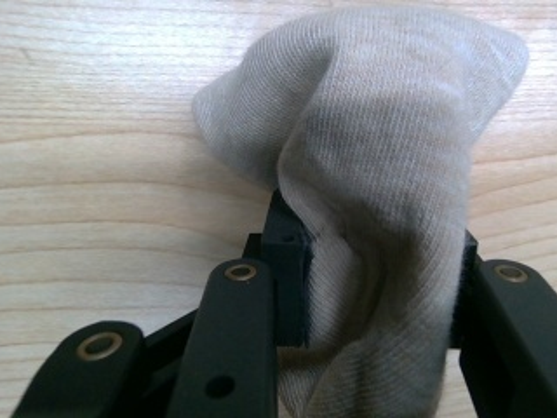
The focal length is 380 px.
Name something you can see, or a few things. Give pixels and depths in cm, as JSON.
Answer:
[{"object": "beige sock", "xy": [380, 131], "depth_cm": 7.0}]

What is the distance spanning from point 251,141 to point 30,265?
0.075m

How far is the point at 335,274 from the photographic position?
0.082m

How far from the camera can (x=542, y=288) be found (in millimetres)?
67

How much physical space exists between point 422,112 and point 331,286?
0.041 meters

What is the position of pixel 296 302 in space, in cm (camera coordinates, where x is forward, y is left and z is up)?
(8.1, -0.4, -2.0)

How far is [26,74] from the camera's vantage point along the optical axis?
105 millimetres

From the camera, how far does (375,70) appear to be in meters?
0.070

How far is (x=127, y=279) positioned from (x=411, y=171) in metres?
0.086

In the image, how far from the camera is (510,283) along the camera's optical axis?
0.227 ft

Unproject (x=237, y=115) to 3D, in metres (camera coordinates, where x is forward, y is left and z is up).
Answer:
(0.085, 0.009, 0.021)

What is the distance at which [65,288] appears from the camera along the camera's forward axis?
114 mm

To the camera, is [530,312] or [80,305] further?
[80,305]

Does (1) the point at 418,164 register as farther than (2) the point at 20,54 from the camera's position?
No

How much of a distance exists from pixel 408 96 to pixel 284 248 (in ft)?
0.126

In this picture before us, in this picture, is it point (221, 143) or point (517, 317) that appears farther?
point (221, 143)

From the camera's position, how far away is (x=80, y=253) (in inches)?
4.42

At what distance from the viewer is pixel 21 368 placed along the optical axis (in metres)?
0.116
